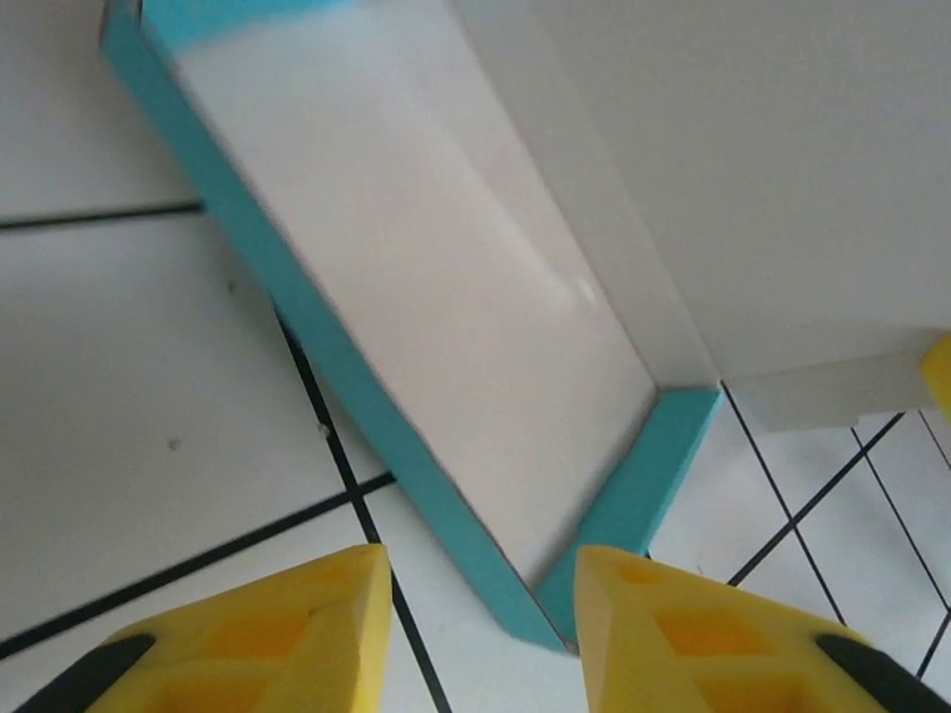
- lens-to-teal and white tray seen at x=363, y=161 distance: 19.2 cm
